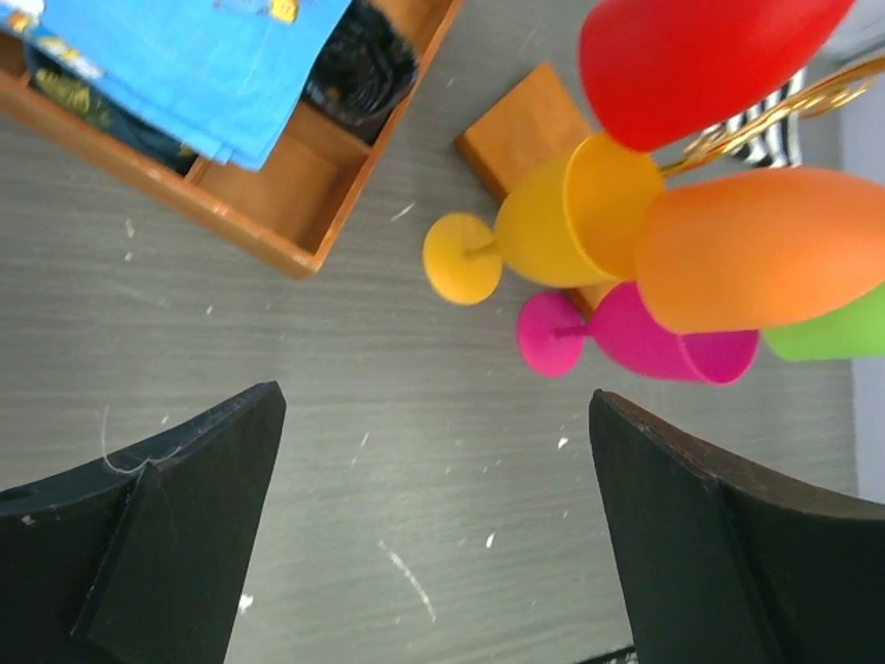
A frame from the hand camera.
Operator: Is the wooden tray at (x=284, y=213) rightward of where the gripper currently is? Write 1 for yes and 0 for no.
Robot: 0
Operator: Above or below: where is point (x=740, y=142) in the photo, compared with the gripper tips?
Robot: Above
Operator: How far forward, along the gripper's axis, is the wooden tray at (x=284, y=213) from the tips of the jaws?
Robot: About 21.7 cm
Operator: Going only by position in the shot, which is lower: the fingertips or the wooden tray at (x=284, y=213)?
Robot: The fingertips
